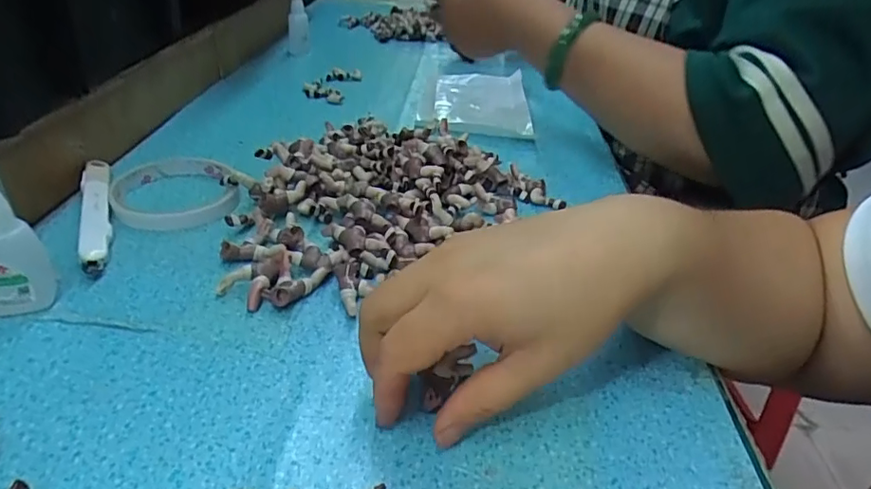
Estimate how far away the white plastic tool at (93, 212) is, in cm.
36.4
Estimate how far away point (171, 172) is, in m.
0.394
